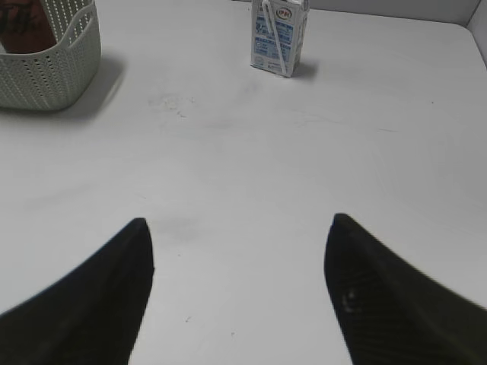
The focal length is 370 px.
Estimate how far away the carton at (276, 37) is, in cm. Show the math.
True size ≈ 7.1 cm
Opposite edges: (252, 37), (303, 38)
Size in the image = √((303 − 252)² + (38 − 37)²) = 51 px
Distance = focal length × true size / size in the image = 370 × 7.1 / 51 = 51.5 cm
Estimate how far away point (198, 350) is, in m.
0.308
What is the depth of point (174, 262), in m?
0.359
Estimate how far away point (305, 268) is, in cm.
35.4
